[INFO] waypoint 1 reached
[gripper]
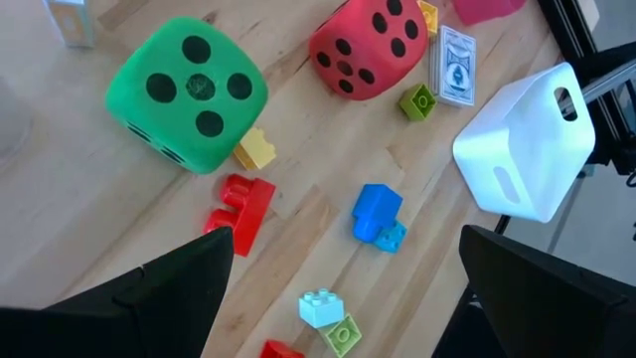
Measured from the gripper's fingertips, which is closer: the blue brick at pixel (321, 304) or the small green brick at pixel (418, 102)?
blue brick
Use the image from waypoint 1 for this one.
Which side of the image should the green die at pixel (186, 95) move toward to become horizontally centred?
right
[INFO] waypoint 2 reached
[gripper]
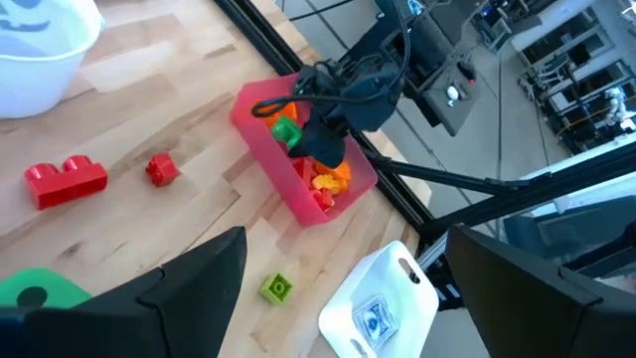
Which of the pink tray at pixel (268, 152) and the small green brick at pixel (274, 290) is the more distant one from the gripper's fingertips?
pink tray
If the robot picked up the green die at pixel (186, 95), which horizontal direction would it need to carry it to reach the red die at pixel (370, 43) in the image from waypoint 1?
right
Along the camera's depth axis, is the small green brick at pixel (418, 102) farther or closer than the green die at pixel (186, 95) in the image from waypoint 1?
farther
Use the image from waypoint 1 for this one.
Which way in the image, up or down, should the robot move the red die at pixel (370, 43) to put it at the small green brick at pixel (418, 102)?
down
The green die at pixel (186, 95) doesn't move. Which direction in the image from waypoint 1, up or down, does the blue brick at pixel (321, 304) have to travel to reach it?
up
